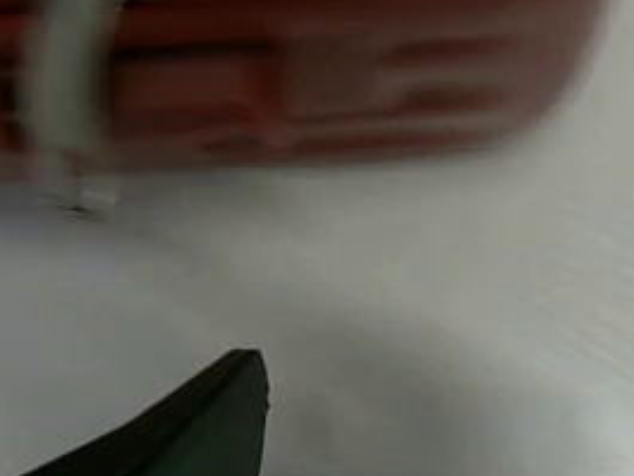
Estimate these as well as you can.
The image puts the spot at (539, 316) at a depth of 22.8 cm.
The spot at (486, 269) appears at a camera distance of 23.3 cm.
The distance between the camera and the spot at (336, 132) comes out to 20.1 cm.
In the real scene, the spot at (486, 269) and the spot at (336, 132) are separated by 5.8 cm, point to point.
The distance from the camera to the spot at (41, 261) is 24.9 cm.
